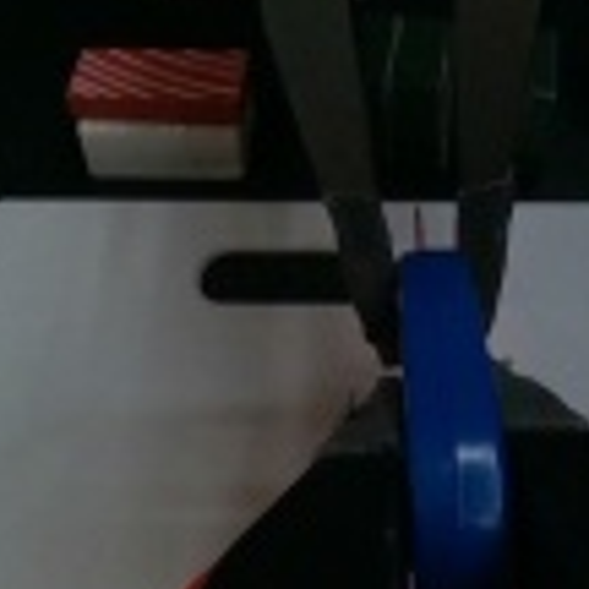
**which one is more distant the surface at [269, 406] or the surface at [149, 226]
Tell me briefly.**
My answer is the surface at [149, 226].

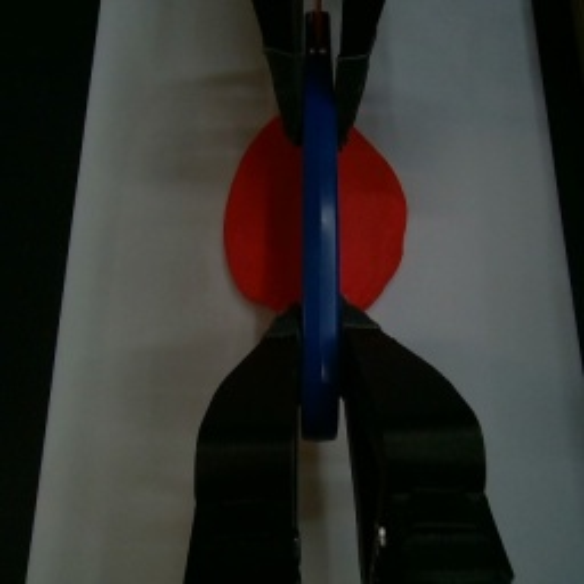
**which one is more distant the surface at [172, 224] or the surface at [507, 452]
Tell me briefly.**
My answer is the surface at [172, 224].

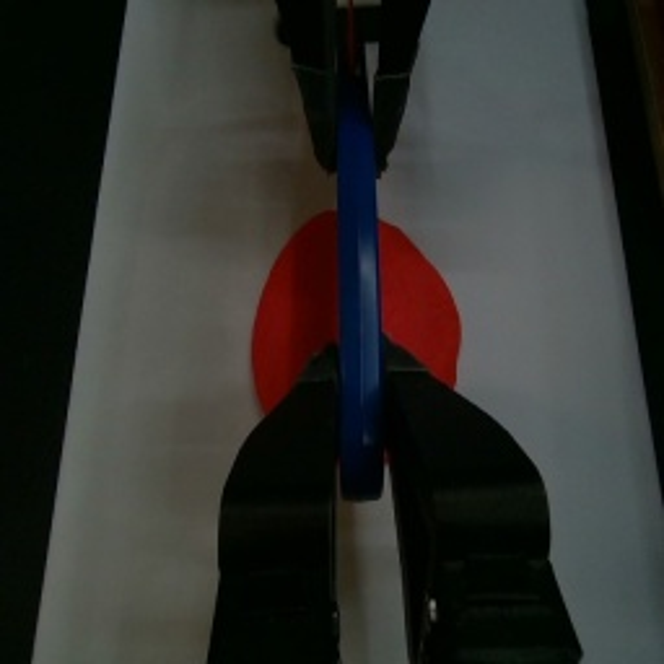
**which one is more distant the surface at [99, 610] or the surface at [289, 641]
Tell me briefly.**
My answer is the surface at [99, 610].

